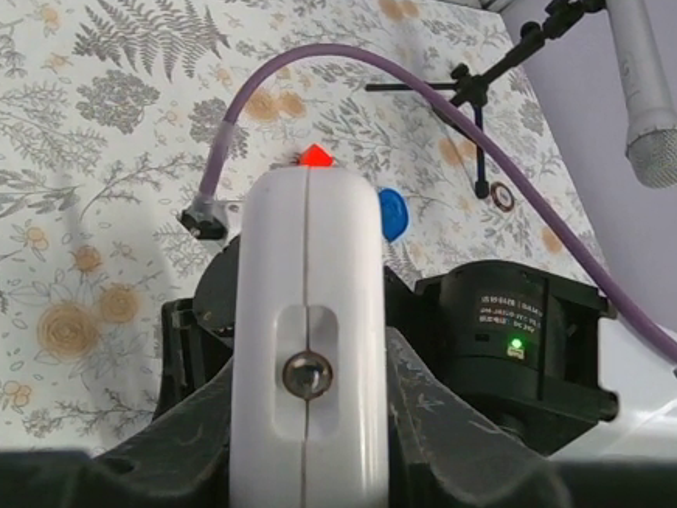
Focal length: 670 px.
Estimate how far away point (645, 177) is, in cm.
52.3
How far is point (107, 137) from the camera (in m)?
0.52
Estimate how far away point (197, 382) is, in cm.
37.5
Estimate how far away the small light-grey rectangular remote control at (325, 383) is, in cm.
7.9
